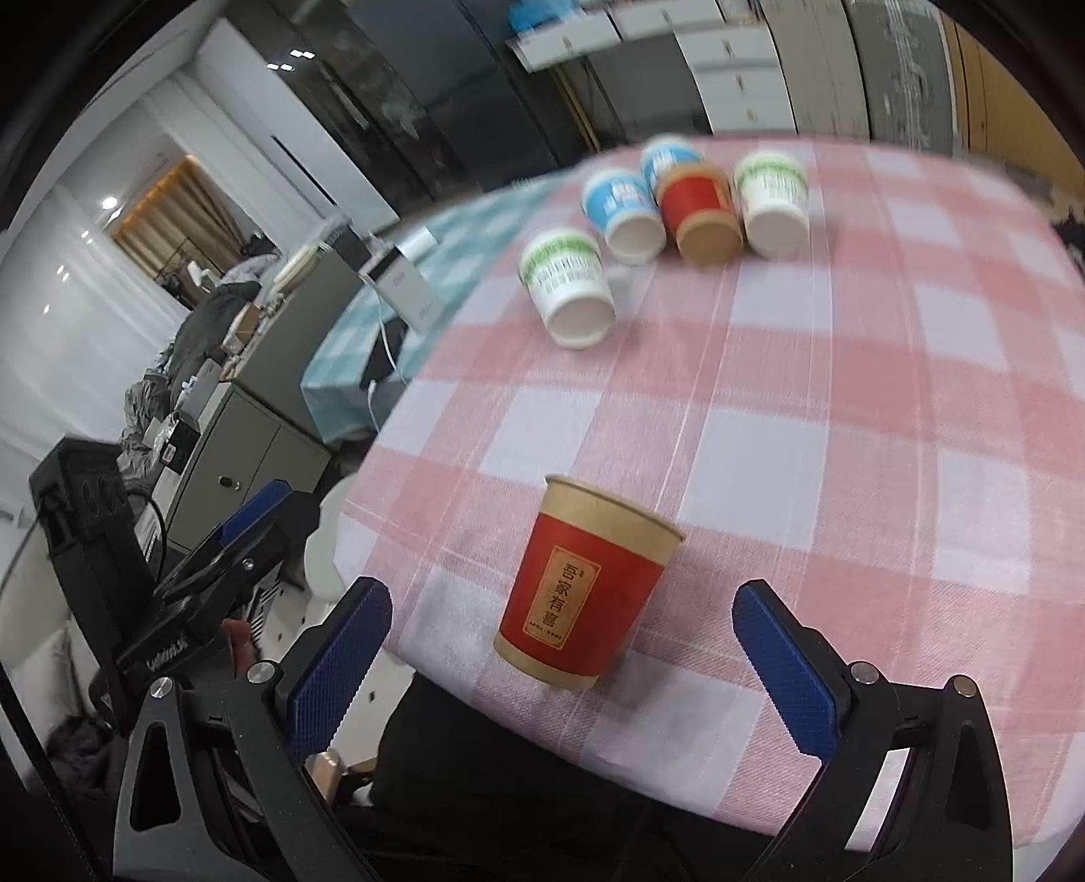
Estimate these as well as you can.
[request] With two side-by-side cameras at this spot, which would have the bigger pixel offset between views: the white cup @ (563,277) or the red cup @ (597,555)?
[reply] the red cup
[request] Pulled directly away from the camera, would the white cup @ (563,277) lead the way ahead of the red cup @ (597,555)?
[reply] yes
[request] Sorting detections by x ascending, would the cloth @ (856,424) come before or after an object sitting exactly at the image centre?
[reply] after
